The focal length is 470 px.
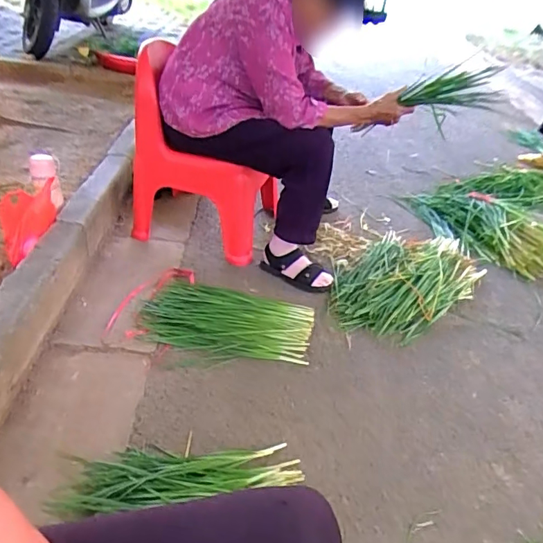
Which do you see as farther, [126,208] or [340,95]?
[126,208]

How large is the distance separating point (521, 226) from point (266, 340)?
102.8 centimetres

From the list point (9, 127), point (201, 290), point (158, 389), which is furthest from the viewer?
point (9, 127)

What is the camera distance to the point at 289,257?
138.7 cm

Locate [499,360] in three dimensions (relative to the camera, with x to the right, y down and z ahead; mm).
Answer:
(580, 227, 1205)

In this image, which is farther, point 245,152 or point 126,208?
point 126,208

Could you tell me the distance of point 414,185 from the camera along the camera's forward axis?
82.55 inches

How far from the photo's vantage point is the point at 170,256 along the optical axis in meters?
1.504

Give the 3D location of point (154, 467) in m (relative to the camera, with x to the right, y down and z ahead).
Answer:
(-0.214, 0.359, 0.868)

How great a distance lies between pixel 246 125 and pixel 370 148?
1.336 meters

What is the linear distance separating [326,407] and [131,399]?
1.397 feet

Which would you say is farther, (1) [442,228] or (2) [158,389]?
(1) [442,228]

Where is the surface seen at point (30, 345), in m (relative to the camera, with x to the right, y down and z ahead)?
(-0.567, 0.173, 1.111)

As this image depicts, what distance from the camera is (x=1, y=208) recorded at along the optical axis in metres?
1.401

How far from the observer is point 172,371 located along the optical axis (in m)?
1.101

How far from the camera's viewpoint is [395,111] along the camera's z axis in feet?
4.066

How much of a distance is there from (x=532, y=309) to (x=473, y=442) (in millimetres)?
580

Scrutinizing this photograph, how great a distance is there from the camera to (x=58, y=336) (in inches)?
45.66

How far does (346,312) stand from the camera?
1284mm

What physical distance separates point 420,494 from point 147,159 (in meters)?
1.131

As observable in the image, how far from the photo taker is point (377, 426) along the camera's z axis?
0.999m

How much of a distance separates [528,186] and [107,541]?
2.173 metres

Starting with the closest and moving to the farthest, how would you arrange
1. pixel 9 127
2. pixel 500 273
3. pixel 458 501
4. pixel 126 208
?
pixel 458 501
pixel 500 273
pixel 126 208
pixel 9 127
